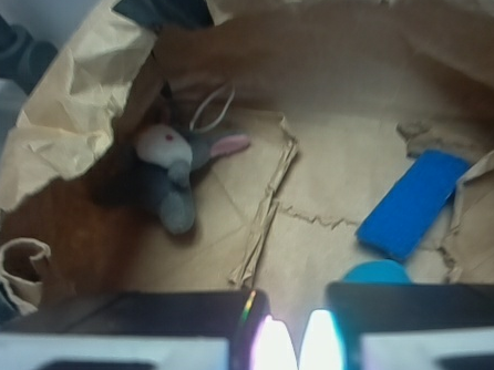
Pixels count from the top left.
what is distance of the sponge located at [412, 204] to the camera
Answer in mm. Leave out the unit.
195

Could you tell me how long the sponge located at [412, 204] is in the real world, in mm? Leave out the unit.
67

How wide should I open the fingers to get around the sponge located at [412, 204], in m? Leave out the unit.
0.027

